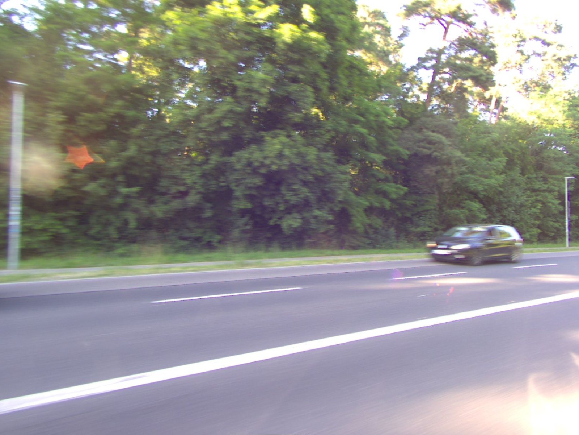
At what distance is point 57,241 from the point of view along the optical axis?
6119 mm

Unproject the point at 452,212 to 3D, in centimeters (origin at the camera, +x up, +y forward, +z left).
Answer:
(29, 2538, -1129)

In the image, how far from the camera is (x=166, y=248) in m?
14.9

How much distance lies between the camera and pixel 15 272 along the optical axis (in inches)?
215

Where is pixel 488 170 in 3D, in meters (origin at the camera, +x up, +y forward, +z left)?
(3.24, 26.62, -14.44)

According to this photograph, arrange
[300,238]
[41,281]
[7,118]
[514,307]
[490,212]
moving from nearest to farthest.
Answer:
[41,281] < [514,307] < [7,118] < [300,238] < [490,212]

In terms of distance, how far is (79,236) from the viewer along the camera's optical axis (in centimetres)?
1377

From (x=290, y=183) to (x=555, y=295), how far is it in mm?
10075

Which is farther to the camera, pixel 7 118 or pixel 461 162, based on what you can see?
pixel 461 162

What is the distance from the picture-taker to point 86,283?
24.8ft

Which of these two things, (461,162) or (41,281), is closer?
(41,281)

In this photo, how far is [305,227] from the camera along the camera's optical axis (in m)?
17.3

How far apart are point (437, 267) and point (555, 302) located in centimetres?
468

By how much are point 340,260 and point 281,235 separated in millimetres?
5947

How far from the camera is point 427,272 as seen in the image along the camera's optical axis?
10.7 meters

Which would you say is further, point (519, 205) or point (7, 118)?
point (519, 205)

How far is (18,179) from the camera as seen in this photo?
1174 centimetres

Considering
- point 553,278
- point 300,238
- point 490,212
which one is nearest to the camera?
point 553,278

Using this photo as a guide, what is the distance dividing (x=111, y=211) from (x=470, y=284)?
44.2ft

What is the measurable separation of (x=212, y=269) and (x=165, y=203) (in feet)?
21.2

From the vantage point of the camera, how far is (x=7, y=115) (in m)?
13.1

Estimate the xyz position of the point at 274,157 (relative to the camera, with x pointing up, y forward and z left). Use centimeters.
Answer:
(233, 1445, 63)

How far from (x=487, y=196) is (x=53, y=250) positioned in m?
31.1
